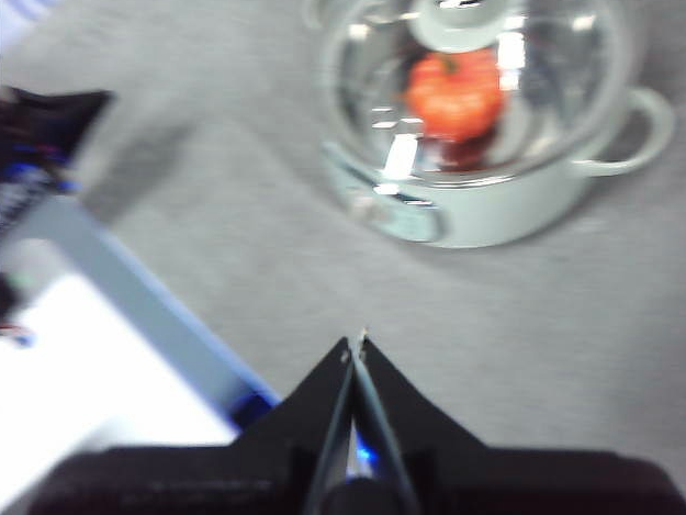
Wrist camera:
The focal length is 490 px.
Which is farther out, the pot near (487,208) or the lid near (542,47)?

The lid sits farther back.

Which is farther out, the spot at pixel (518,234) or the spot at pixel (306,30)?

The spot at pixel (306,30) sits farther back.

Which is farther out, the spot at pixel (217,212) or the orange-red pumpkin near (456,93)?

The spot at pixel (217,212) sits farther back.

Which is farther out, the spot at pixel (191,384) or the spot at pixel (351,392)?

The spot at pixel (191,384) sits farther back.

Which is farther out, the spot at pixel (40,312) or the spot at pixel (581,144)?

The spot at pixel (40,312) sits farther back.

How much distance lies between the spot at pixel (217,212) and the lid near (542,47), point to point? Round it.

Looks like 35 centimeters.

